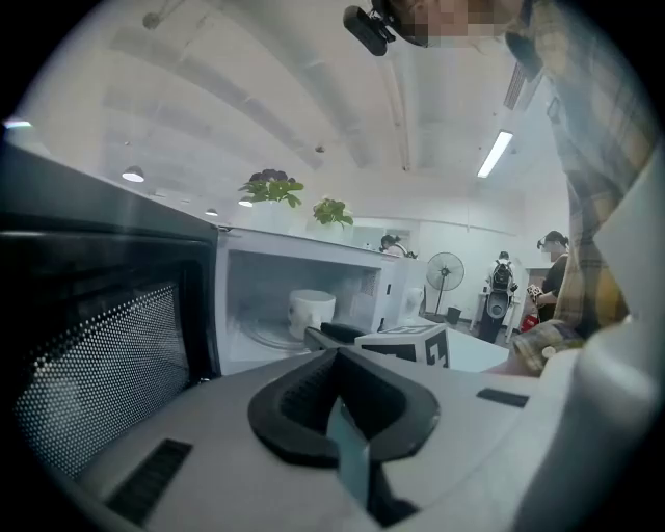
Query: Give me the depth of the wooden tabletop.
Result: There isn't a wooden tabletop in this view.
Query: Estimate how far from the lens the surface at [375, 175] is.
Result: 12.4 ft
Query: Is the surface at [431, 350] farther from the camera than the standing fan, or is it the other way around?
Result: the standing fan
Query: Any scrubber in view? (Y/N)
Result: N
